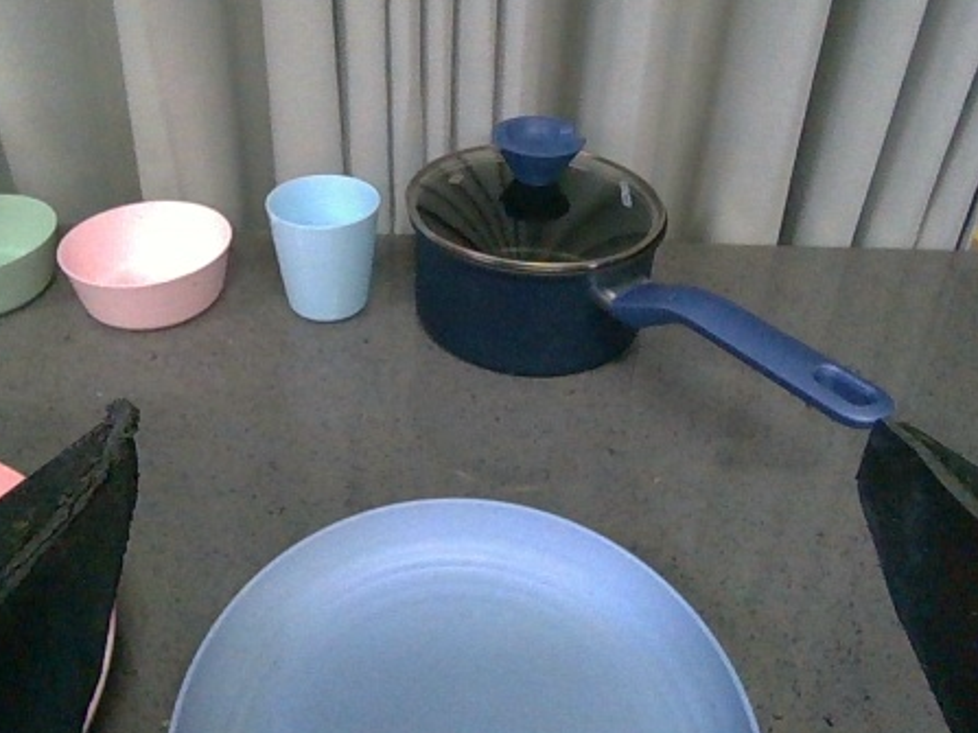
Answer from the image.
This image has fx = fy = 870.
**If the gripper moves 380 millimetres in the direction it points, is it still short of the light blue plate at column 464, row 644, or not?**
no

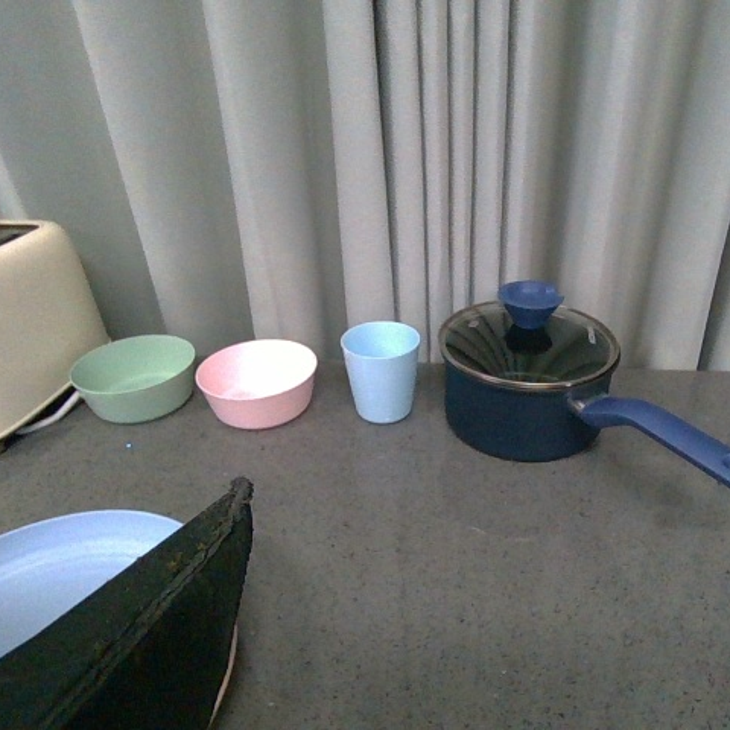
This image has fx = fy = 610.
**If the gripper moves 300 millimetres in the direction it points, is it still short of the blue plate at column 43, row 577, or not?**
no

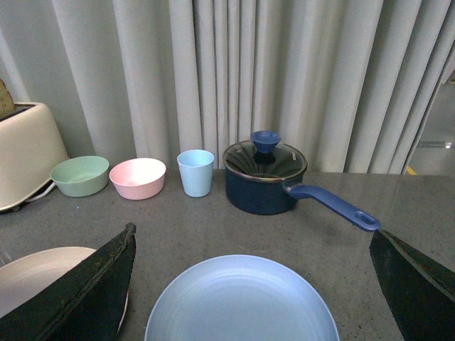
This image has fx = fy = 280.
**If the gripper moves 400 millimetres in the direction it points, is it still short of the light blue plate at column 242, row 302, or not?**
no

